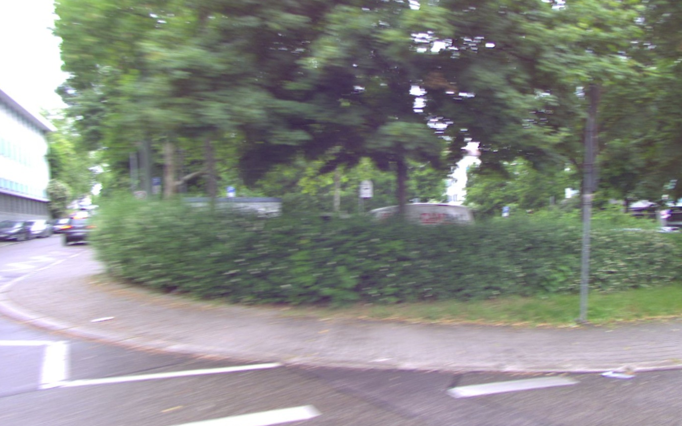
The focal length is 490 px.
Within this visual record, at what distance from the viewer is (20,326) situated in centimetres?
707

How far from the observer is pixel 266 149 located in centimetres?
785

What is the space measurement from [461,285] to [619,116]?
4.89 meters

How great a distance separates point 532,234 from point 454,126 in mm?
3177

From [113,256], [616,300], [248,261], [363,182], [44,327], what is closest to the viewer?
[44,327]

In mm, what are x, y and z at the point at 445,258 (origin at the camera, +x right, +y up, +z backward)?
(1865, -782, -8627)

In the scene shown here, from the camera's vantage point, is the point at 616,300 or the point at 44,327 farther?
the point at 616,300

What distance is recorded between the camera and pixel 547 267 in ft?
30.4

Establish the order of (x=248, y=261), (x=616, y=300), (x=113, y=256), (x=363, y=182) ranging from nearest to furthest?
(x=248, y=261) → (x=616, y=300) → (x=113, y=256) → (x=363, y=182)

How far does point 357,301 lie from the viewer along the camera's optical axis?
326 inches

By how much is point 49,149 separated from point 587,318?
6120cm

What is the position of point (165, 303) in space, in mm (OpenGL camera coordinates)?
(-2966, -1477, -8369)

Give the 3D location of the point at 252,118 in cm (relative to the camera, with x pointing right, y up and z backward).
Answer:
(-114, 118, -650)

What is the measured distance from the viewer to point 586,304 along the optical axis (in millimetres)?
8828

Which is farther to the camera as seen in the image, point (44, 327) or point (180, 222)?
point (180, 222)

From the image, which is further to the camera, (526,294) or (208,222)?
(526,294)

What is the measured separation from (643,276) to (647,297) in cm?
203

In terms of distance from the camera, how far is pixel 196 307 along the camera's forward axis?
8069 millimetres

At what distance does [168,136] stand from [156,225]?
253cm

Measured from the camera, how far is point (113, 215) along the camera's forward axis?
9795 millimetres

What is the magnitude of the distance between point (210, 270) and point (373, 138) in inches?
139

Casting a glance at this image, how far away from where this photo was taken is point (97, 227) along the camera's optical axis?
415 inches

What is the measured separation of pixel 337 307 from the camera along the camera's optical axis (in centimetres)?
793
